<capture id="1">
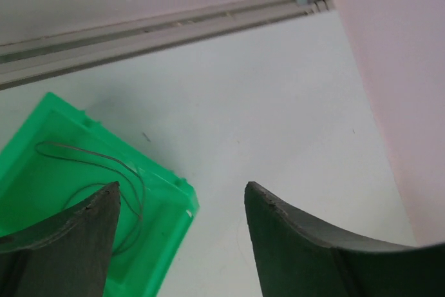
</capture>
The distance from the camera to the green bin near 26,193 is 252 mm.
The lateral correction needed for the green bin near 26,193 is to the left.
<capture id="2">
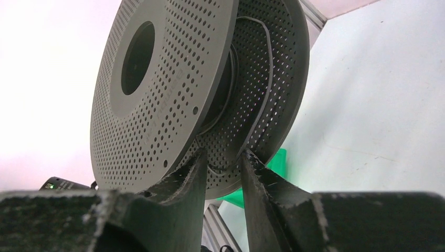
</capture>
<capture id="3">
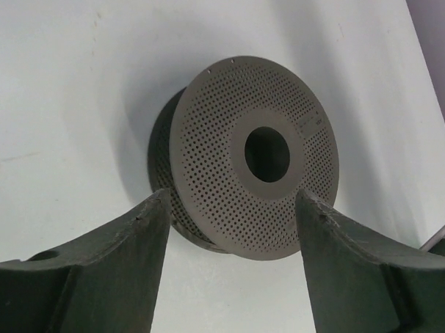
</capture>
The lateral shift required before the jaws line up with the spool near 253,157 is 20 mm right.
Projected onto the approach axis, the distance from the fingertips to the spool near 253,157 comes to 135 mm.
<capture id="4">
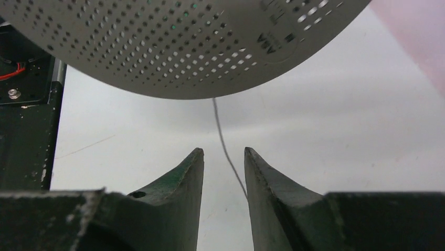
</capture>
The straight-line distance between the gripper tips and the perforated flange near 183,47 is 72 mm.
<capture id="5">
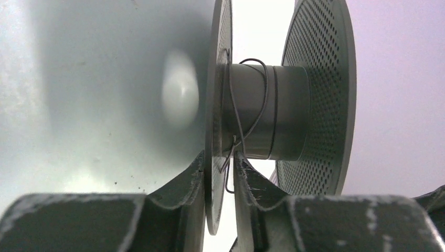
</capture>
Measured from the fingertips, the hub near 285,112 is 65 mm away.
